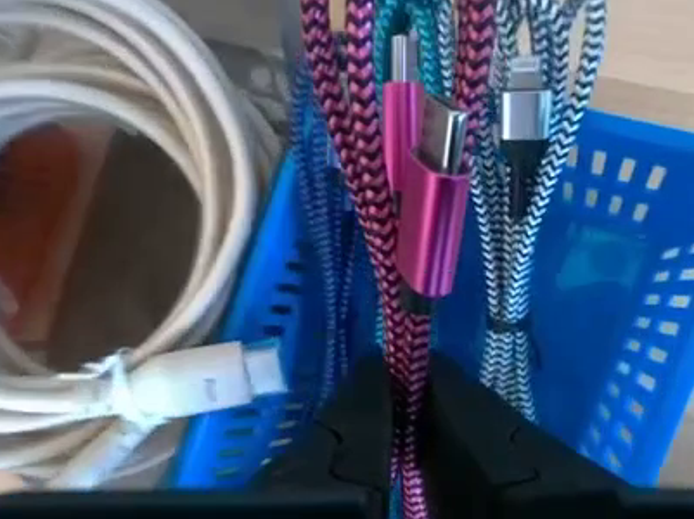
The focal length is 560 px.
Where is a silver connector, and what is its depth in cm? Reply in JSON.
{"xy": [525, 99], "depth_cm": 10.8}
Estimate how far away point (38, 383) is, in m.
0.149
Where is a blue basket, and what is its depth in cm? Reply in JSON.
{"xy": [656, 211], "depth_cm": 15.5}
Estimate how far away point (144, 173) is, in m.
0.251
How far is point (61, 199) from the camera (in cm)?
26.5
